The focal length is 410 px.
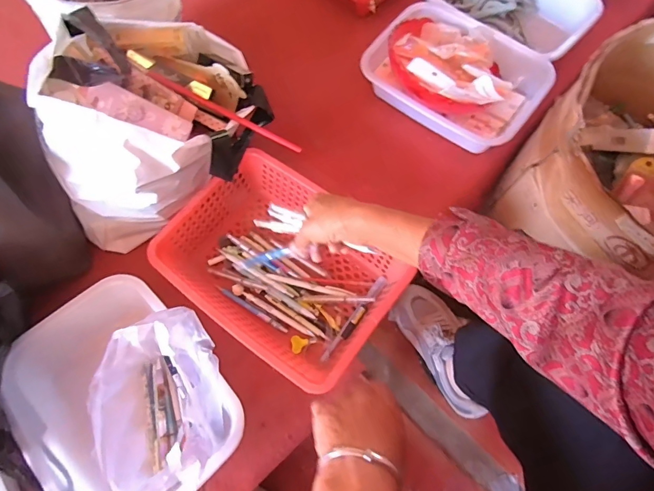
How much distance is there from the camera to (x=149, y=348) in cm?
44.7

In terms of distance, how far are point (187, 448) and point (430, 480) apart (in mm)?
457

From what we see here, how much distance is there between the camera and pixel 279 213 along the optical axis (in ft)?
1.575

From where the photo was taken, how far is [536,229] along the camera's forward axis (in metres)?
0.677

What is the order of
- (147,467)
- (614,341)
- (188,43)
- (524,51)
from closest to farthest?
(614,341), (147,467), (188,43), (524,51)

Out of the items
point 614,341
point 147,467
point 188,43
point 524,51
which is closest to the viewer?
point 614,341

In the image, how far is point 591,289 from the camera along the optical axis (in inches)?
10.69

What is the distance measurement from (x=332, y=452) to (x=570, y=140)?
50.7 cm

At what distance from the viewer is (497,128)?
726 millimetres

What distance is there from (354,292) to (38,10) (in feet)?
1.922

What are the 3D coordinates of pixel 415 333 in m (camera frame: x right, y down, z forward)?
(0.160, 0.158, 0.739)

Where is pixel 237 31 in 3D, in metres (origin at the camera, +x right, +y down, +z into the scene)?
(-0.221, -0.530, 1.017)

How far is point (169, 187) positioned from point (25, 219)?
0.194 m

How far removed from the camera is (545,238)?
0.671 metres

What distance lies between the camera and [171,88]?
1.773ft

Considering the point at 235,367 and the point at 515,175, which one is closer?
the point at 235,367

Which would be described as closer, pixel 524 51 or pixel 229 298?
pixel 229 298

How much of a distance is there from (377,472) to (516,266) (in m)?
0.177

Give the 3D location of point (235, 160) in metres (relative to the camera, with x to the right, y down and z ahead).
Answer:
(-0.125, -0.115, 0.559)

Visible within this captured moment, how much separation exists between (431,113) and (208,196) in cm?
38.5

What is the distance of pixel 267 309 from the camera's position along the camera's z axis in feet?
2.012

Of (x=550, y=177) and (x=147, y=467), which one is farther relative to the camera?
(x=550, y=177)

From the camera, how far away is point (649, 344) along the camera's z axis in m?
0.228
